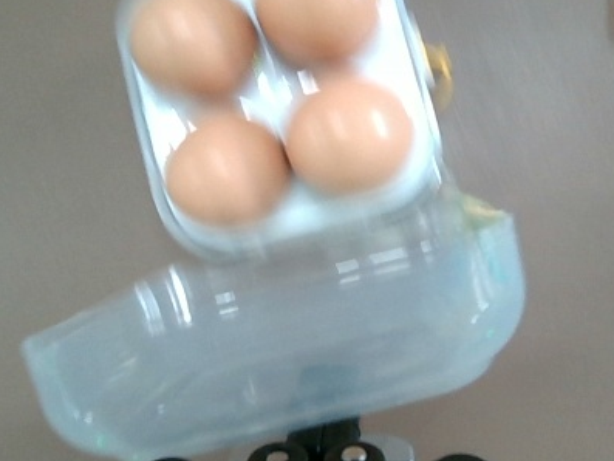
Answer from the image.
Let me know the depth of the lid at column 280, row 339.
A: 9.6 centimetres
B: 18.7 centimetres
B
The spot at pixel column 540, row 356 and the spot at pixel column 308, row 399: which one is nearer to the camera?
A: the spot at pixel column 308, row 399
B: the spot at pixel column 540, row 356
A
Is the spot at pixel column 16, row 412 nearer to the camera than the spot at pixel column 175, row 446, or the other way round?
A: the spot at pixel column 16, row 412
B: the spot at pixel column 175, row 446
B
Please estimate how far the spot at pixel column 36, row 10 lies from the lid at column 280, row 339.
A: 76.4 centimetres
B: 36.6 centimetres
C: 17.6 centimetres
D: 159.5 centimetres
C
Tell me how far into the scene the spot at pixel column 538, row 283 sits, measured from the camera.
A: 22.5 centimetres
B: 6.9 centimetres
C: 12.5 centimetres
D: 3.8 centimetres
A
